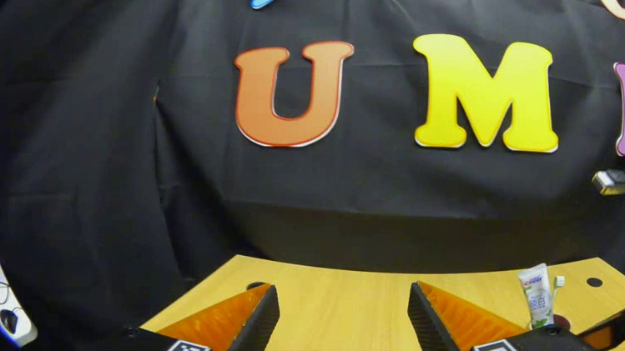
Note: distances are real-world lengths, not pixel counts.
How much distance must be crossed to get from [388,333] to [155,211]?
0.653 m

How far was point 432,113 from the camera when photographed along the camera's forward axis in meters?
0.522

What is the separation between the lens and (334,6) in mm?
573

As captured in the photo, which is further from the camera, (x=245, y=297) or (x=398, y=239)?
(x=398, y=239)

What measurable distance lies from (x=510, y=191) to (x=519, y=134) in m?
0.151

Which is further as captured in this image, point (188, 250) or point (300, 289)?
point (188, 250)

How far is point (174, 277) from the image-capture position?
0.672 meters

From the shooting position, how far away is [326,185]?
0.598 m

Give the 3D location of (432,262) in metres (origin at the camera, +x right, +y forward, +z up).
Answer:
(0.281, 0.559, -0.238)

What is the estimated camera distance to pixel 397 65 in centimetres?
53.9

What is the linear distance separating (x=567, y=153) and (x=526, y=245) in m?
0.283

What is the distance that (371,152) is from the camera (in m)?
0.568

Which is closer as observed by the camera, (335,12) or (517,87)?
(517,87)

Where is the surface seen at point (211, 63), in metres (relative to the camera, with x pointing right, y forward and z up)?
(-0.286, 0.636, 0.342)

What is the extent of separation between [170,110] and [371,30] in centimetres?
56.1

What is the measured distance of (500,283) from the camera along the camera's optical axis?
1.523 ft

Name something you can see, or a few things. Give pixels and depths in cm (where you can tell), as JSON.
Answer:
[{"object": "toothpaste", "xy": [536, 294]}, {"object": "desktop", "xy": [335, 298], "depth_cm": 49.4}]

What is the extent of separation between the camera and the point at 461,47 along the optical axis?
479mm
